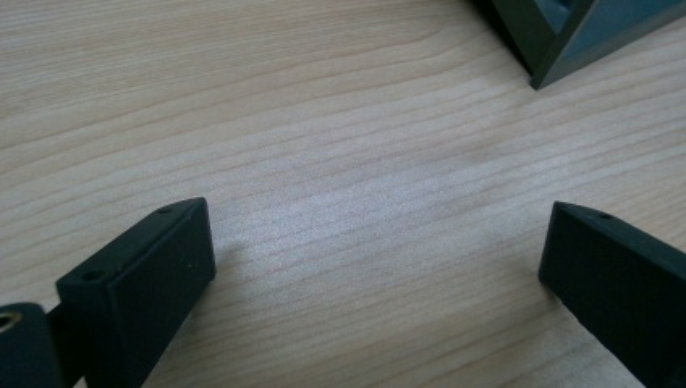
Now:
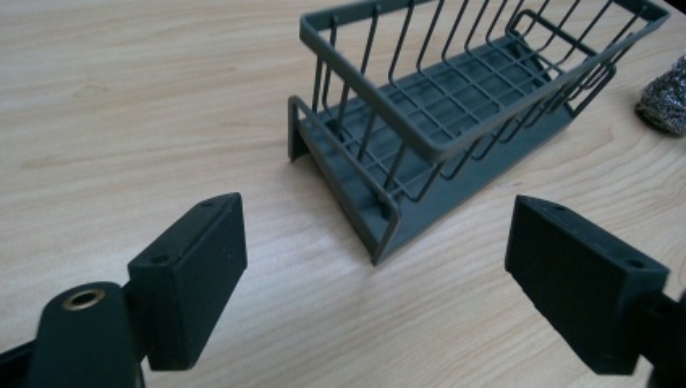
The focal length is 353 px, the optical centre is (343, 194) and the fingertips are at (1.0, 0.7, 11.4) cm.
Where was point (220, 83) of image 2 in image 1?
out of view
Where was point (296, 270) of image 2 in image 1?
[412, 86]
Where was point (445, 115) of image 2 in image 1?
out of view
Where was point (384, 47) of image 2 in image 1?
out of view
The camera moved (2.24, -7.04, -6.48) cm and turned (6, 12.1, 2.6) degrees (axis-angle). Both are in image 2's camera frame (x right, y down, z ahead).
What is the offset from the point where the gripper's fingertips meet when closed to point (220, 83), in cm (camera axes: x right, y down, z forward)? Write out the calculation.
Match in image 1: out of view, so can't triangulate
Depth by eye ≈ 27.2 cm
Right of the camera = (x - centre x) × depth / focal length = (220 - 343) × 27.2 / 353 = -9.5 cm
Down from the camera = (y - centre y) × depth / focal length = (83 - 194) × 27.2 / 353 = -8.6 cm
From the fingertips = (right, down, depth) - fingertips = (-9.5, -8.6, 27.2) - (1.0, 0.7, 11.4) = (-10.5, -9.3, 15.8) cm
Between the fingers? no
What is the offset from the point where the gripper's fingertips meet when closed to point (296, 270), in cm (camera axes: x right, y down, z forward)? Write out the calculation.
Match in image 1: (412, 86)
Lens distortion: small
Without the rotation = (412, 86) rotated by (-6, -12.1, -2.6) degrees = (332, 126)
Shift in y = 126 - 270 = -144 px
Pixels from centre = 126 - 194 = -68 px
Depth = (focal length × move down - pixels from centre × move ahead) / shift = (353 × (-7.04) - (-68) × (-6.48)) / (-144) = (-2485.12 - 440.64) / (-144) = -2925.76 / (-144) = 20.3 cm
Right of the camera = (x - centre x) × depth / focal length = (296 - 343) × 20.3 / 353 = -2.7 cm
Down from the camera = (y - centre y) × depth / focal length = (270 - 194) × 20.3 / 353 = 4.4 cm
From the fingertips = (right, down, depth) - fingertips = (-2.7, 4.4, 20.3) - (1.0, 0.7, 11.4) = (-3.7, 3.7, 8.9) cm
Between the fingers? no
